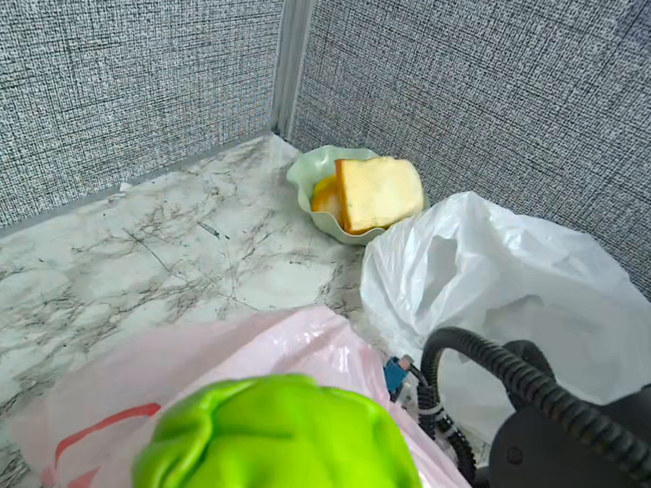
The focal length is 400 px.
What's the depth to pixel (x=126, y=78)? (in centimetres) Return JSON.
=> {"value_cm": 59.4}
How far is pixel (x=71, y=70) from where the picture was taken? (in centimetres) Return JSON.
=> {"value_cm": 52.3}
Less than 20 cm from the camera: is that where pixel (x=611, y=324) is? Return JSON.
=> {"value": false}
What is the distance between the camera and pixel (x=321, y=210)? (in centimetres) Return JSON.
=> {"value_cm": 61.4}
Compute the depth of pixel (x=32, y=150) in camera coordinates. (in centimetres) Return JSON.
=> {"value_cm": 51.8}
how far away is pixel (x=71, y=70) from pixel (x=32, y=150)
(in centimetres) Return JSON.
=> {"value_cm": 11.5}
